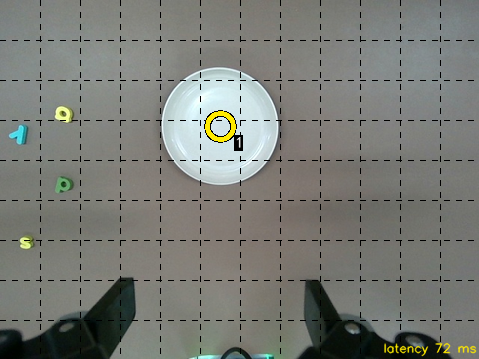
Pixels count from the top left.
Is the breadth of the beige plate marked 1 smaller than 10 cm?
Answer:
no
